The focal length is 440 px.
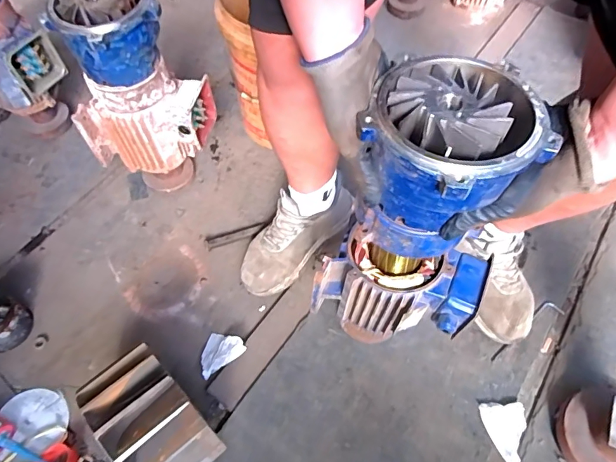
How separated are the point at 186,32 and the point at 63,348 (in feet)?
3.714

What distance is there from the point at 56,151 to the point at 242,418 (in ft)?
2.792

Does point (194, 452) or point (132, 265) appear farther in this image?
point (132, 265)

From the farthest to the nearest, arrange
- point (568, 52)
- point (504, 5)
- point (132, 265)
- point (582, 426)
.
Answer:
point (504, 5) → point (568, 52) → point (132, 265) → point (582, 426)

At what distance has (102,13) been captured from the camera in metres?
0.673

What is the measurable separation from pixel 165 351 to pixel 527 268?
0.766 meters

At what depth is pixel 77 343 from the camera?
2.784 feet

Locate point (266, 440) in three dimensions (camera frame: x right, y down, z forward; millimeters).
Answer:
(-73, 366, 734)

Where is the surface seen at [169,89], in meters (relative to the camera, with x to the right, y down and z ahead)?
(-0.256, -0.257, 0.811)

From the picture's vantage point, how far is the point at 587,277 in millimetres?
931

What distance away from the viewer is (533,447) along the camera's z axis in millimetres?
742

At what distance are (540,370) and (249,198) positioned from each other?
2.302 ft

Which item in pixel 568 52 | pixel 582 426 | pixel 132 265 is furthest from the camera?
pixel 568 52

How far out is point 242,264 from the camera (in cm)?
93.6

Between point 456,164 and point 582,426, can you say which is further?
point 582,426

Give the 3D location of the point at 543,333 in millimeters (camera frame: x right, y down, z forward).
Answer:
(460, 203, 859)

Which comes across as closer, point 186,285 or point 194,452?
point 194,452

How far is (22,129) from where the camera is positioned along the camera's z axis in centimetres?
121.2

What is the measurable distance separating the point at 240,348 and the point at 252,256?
191 millimetres

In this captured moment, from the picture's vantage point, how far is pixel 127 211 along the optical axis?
101.4cm

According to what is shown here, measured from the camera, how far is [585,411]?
0.734m

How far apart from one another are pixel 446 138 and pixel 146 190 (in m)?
0.827

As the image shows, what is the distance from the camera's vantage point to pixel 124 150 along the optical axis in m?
0.884
